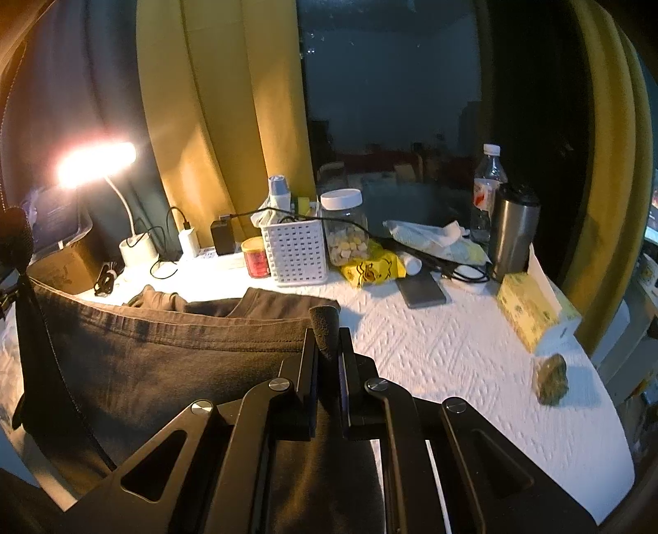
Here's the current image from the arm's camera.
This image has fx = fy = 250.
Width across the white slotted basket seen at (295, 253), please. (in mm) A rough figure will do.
93 mm
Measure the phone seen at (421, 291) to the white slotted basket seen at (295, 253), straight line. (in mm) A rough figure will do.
206 mm
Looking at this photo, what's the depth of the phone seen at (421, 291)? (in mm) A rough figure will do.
373 mm
